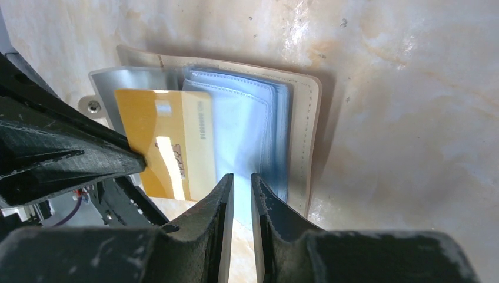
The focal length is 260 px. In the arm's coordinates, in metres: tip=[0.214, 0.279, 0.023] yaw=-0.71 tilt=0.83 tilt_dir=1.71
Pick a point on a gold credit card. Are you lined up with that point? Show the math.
Gold credit card: pixel (165, 115)
Going straight down, the gripper lands at: (247, 175)
Gap right in the image ≈ -0.041 m
Gap up in the image ≈ 0.035 m
Image right, in the arm's axes = (cos(yaw), sin(yaw)) = (cos(-0.71), sin(-0.71)) = (0.758, -0.652)
Image up, in the arm's axes = (-sin(yaw), cos(yaw)) = (0.652, 0.758)
Move = gap right × image right + gap up × image up = -0.041 × (0.758, -0.652) + 0.035 × (0.652, 0.758) = (-0.008, 0.053) m
Goal = tip + move = (0.214, 0.279) + (-0.008, 0.053) = (0.206, 0.332) m
Length of the move = √((-0.008)² + 0.053²) = 0.054 m
Lined up (within 0.02 m)? 0.054 ≥ 0.02, so no
